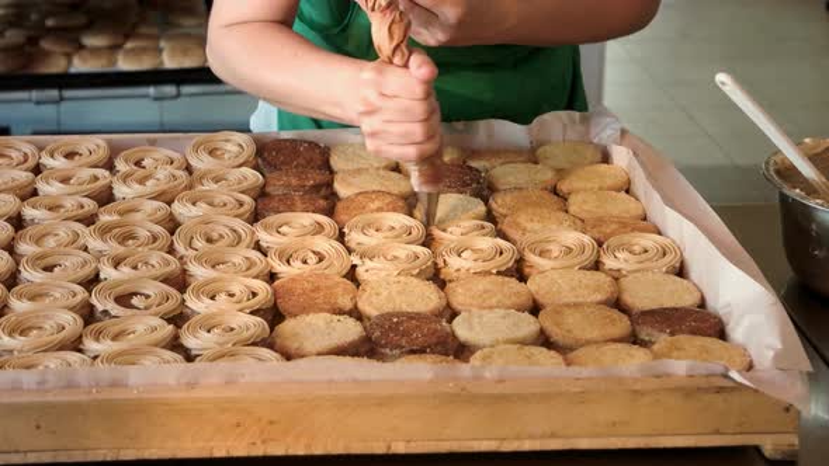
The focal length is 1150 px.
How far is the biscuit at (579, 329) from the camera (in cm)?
184.7
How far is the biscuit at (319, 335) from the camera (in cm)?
181.6
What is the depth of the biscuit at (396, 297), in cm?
193.8
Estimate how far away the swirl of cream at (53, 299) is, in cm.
191.1
